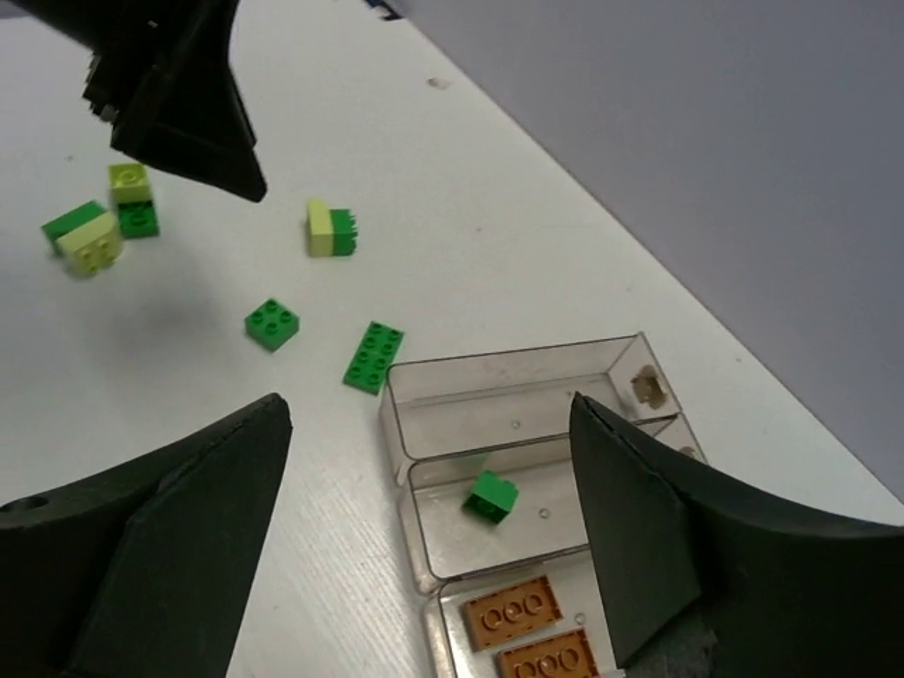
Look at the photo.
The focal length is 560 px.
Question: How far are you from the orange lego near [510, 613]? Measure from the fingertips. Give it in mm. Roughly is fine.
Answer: About 291 millimetres.

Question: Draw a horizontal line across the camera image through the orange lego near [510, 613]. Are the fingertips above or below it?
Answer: Above.

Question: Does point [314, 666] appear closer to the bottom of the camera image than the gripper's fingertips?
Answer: Yes.

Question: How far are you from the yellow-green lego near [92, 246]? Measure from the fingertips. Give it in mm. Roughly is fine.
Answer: About 432 millimetres.

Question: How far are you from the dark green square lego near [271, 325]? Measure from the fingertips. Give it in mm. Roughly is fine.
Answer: About 340 millimetres.

